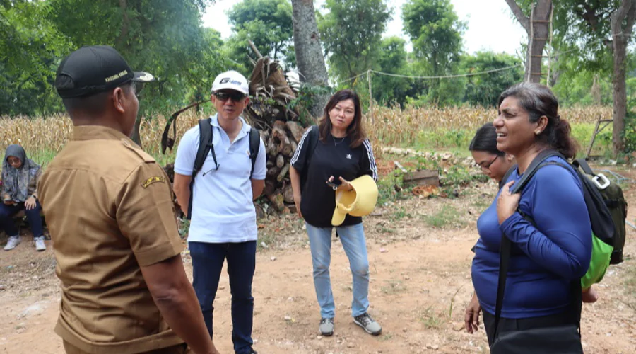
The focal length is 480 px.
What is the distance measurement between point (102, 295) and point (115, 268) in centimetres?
10

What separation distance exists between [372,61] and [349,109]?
25.7 m

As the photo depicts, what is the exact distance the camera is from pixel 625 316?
13.7 ft

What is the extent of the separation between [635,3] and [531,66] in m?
4.32

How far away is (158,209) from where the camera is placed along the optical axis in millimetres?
1532

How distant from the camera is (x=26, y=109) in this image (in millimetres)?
26734

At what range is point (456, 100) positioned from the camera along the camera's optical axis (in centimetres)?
2869

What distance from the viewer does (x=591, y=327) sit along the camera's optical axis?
399cm

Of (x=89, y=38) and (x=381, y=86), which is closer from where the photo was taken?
(x=89, y=38)

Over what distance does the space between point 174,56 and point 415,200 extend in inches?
193

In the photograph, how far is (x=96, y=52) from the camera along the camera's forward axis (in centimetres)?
162

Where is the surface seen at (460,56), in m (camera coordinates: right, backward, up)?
(8.70, -29.20, 7.32)

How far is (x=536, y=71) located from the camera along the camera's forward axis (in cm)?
1047

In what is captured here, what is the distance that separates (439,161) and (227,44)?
712 inches

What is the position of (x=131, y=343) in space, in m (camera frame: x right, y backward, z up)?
(-0.62, -1.58, -0.55)

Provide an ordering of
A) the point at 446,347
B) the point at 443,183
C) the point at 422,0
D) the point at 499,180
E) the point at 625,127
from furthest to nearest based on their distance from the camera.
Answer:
1. the point at 422,0
2. the point at 625,127
3. the point at 443,183
4. the point at 446,347
5. the point at 499,180

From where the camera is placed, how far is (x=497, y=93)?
28281mm

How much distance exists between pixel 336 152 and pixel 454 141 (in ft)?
43.6

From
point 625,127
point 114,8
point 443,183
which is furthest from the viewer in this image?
point 625,127

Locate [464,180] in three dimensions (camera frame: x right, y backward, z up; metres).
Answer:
(3.01, -9.81, -0.07)

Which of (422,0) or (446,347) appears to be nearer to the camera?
(446,347)

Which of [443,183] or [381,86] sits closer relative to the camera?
[443,183]

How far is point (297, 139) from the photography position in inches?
299
